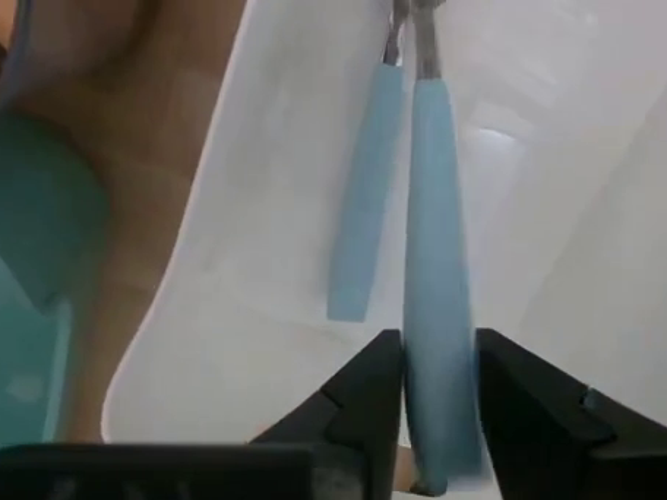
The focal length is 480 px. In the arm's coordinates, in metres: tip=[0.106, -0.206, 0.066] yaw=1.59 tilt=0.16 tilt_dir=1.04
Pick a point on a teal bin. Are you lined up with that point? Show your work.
Teal bin: pixel (12, 198)
Spot straight below the gripper: (392, 233)
Error right in the picture ≈ -0.090 m
Error up in the picture ≈ 0.033 m
Picture right, in the arm's axes = (cos(yaw), sin(yaw)) = (cos(1.59), sin(1.59)) = (-0.019, 1.000)
Picture up, in the arm's axes = (-sin(yaw), cos(yaw)) = (-1.000, -0.019)
Move = error right × picture right + error up × picture up = -0.090 × (-0.019, 1.000) + 0.033 × (-1.000, -0.019) = (-0.031, -0.091) m
Goal = tip + move = (0.106, -0.206) + (-0.031, -0.091) = (0.075, -0.297) m
Distance to move = √((-0.031)² + (-0.091)²) = 0.096 m
Lined up (within 0.02 m)? 0.096 ≥ 0.02, so no
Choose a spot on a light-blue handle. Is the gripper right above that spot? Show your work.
Light-blue handle: pixel (353, 263)
Spot straight below the gripper: (392, 233)
Error right in the picture ≈ -0.014 m
Error up in the picture ≈ -0.011 m
Picture right, in the arm's axes = (cos(yaw), sin(yaw)) = (cos(1.59), sin(1.59)) = (-0.019, 1.000)
Picture up, in the arm's axes = (-sin(yaw), cos(yaw)) = (-1.000, -0.019)
Move = error right × picture right + error up × picture up = -0.014 × (-0.019, 1.000) + (-0.011) × (-1.000, -0.019) = (0.011, -0.014) m
Goal = tip + move = (0.106, -0.206) + (0.011, -0.014) = (0.117, -0.220) m
Distance to move = √(0.011² + (-0.014)²) = 0.018 m
Lined up (within 0.02 m)? 0.018 < 0.02, so yes
